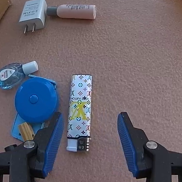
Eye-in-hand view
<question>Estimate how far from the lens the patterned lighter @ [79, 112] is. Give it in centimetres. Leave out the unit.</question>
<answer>14.8</answer>
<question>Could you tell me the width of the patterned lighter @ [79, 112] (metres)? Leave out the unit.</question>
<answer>0.023</answer>
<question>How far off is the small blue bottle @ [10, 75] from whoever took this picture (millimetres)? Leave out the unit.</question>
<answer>163</answer>
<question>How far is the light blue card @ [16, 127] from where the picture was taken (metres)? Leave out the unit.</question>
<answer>0.153</answer>
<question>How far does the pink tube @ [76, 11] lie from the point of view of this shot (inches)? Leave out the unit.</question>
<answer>7.5</answer>
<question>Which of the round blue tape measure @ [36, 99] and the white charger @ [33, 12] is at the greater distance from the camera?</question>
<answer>white charger</answer>
